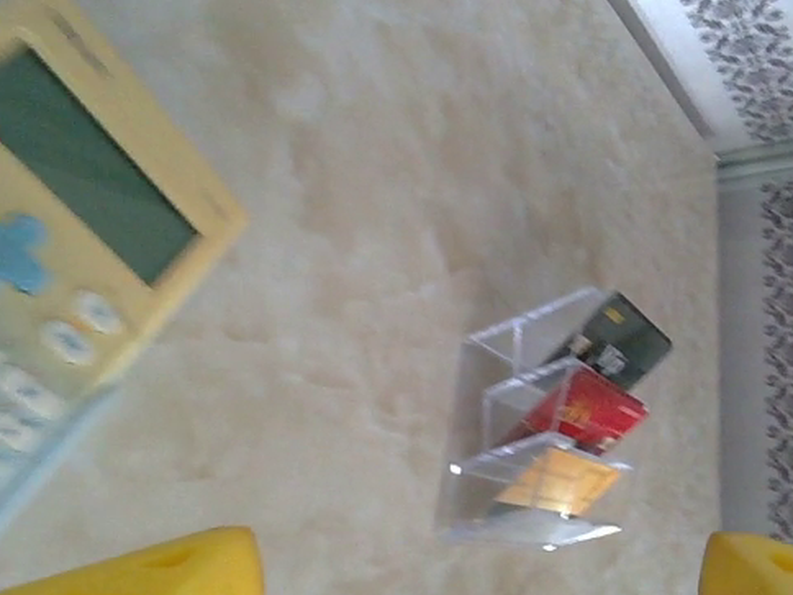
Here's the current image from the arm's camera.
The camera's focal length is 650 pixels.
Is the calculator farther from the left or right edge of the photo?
right
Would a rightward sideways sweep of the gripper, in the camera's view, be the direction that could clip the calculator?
no
